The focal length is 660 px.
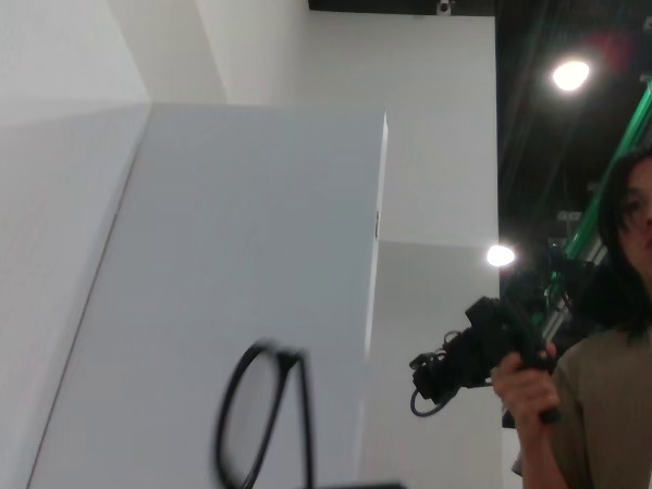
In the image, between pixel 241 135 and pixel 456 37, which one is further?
pixel 456 37

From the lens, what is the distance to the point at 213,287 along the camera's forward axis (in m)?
0.876

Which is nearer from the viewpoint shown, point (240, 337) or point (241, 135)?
point (240, 337)

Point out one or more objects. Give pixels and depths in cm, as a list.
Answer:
- person (624, 341): 98.5 cm

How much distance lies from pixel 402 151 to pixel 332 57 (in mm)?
492

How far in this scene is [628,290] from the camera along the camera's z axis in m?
1.026

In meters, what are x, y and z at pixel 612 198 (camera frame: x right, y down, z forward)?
(0.446, -0.072, 1.046)

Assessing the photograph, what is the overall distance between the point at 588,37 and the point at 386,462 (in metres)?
2.958

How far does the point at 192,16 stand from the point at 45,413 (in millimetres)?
781

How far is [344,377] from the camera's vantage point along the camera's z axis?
795 millimetres

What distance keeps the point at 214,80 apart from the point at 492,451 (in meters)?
1.048

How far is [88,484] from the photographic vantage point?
0.765 metres

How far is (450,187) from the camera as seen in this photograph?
199.8 cm

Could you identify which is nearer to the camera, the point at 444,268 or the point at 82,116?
the point at 82,116

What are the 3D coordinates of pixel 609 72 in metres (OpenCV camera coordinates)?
(1.601, -0.978, 3.800)

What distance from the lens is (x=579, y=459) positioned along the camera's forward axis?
3.065 feet

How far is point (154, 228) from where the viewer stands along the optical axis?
3.062ft

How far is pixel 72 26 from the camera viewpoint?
32.87 inches
